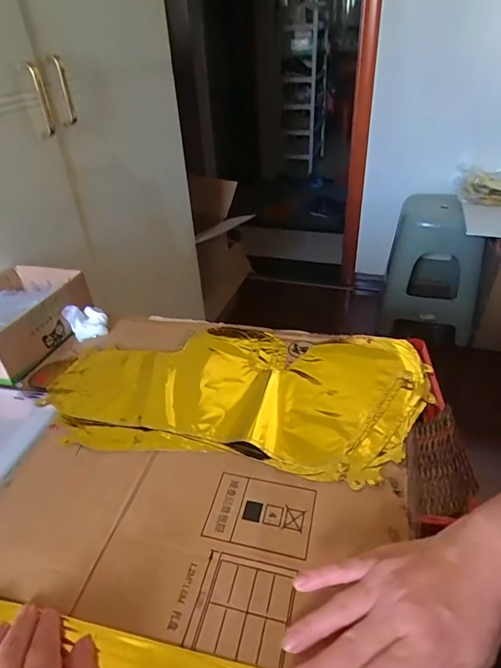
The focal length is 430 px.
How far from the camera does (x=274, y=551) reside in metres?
0.355

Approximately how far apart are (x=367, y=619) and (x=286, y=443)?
7.01 inches

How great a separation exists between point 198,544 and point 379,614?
0.499 ft

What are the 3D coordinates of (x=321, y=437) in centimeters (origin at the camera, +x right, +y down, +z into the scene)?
(7.3, 10.7, 44.7)

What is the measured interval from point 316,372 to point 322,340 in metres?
0.069

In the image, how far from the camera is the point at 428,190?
2155 mm

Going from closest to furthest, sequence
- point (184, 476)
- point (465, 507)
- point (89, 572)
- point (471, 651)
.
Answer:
point (471, 651), point (89, 572), point (184, 476), point (465, 507)

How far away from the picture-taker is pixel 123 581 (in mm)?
343

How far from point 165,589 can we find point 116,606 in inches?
1.47

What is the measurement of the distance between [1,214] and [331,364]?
0.641 metres

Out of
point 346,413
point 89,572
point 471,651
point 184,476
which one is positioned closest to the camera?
point 471,651

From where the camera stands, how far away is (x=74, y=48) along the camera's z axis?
1.154m

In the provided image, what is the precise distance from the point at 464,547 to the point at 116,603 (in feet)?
0.846

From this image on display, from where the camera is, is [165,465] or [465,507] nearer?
[165,465]

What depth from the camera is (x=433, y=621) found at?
26.8cm

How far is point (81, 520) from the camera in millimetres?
387

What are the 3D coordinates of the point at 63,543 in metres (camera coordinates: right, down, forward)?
(-0.160, 0.180, 0.371)

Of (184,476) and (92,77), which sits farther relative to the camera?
(92,77)

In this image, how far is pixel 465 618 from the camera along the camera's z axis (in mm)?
270

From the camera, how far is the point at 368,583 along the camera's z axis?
0.965ft

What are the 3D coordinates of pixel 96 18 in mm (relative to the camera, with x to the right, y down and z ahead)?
(-373, -764, 1047)

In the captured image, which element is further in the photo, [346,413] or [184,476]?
[346,413]

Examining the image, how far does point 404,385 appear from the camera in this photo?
1.656 feet
